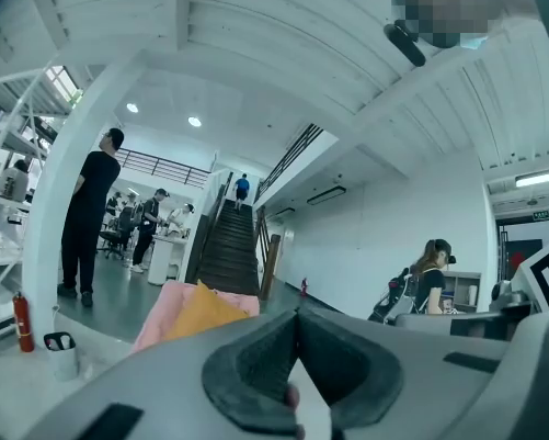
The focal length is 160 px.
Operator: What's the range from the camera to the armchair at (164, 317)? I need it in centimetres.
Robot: 78.0cm
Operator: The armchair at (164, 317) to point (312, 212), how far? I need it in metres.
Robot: 4.319m
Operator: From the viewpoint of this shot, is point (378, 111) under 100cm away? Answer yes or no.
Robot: no
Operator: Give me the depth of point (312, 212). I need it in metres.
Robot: 4.662m
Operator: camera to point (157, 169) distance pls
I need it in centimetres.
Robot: 617.3cm
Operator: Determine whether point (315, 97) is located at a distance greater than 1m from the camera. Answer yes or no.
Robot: yes
